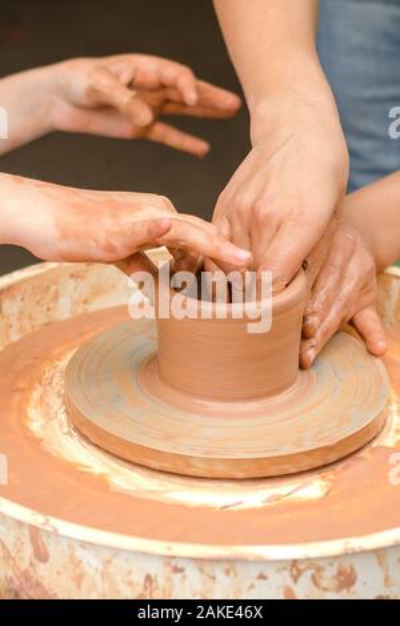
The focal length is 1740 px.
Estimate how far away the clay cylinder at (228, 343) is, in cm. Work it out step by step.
Opposite edges: (158, 370), (301, 323)
True size ≈ 10.6 cm
Size in the image = √((301 − 158)² + (370 − 323)²) = 151 px
Distance = focal length × true size ÷ size in the image = 1740 × 10.6 ÷ 151 = 122.1 cm
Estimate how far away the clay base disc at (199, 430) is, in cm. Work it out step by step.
Opposite edges: (64, 391), (387, 412)
True size ≈ 22.6 cm
Size in the image = √((387 − 64)² + (412 − 391)²) = 324 px
Distance = focal length × true size ÷ size in the image = 1740 × 22.6 ÷ 324 = 121.4 cm
